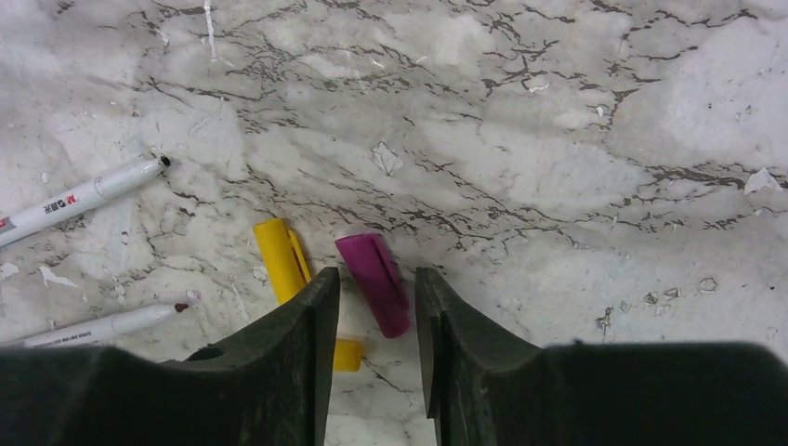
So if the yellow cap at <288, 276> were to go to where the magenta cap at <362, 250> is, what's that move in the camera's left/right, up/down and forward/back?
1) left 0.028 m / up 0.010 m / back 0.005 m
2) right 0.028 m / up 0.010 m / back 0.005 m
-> 2) right 0.028 m / up 0.010 m / back 0.005 m
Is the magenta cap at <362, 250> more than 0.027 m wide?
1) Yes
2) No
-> 2) No
